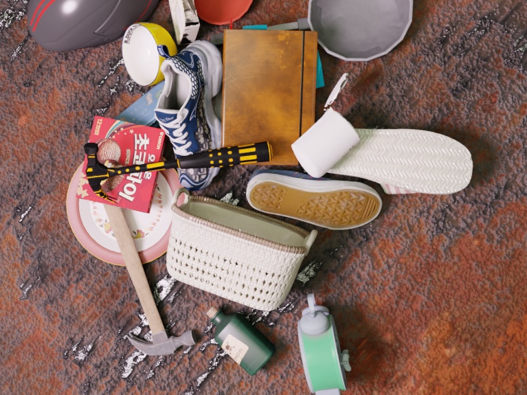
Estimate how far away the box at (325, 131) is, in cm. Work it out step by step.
Edges: (347, 74), (292, 150)
Real size across the line of sight ≈ 15.9 cm
Apparent size = sqrt((347 - 292)^2 + (150 - 74)^2) = 94 px
Focal length ≈ 630 px
Depth = focal length * real size / apparent size = 630 * 15.9 / 94 = 106.6 cm
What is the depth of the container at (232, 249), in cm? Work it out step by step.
Edges: (170, 207), (308, 251)
Real size across the line of sight ≈ 24.7 cm
Apparent size = sqrt((308 - 170)^2 + (251 - 207)^2) = 145 px
Depth = focal length * real size / apparent size = 630 * 24.7 / 145 = 107.3 cm
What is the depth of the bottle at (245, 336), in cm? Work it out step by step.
Edges: (208, 310), (265, 364)
Real size across the line of sight ≈ 13.8 cm
Apparent size = sqrt((265 - 208)^2 + (364 - 310)^2) = 79 px
Depth = focal length * real size / apparent size = 630 * 13.8 / 79 = 110.1 cm
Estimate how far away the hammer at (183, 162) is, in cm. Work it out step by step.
Edges: (86, 161), (270, 160)
Real size across the line of sight ≈ 31.5 cm
Apparent size = sqrt((270 - 86)^2 + (161 - 160)^2) = 184 px
Depth = focal length * real size / apparent size = 630 * 31.5 / 184 = 107.9 cm
